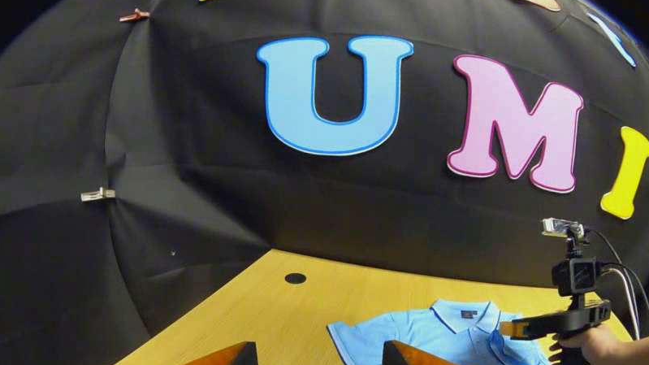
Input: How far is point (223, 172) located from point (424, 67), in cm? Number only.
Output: 55.4
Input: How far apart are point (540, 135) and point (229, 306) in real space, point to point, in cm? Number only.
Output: 77.3
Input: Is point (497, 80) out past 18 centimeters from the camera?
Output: yes
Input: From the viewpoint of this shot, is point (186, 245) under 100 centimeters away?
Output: yes
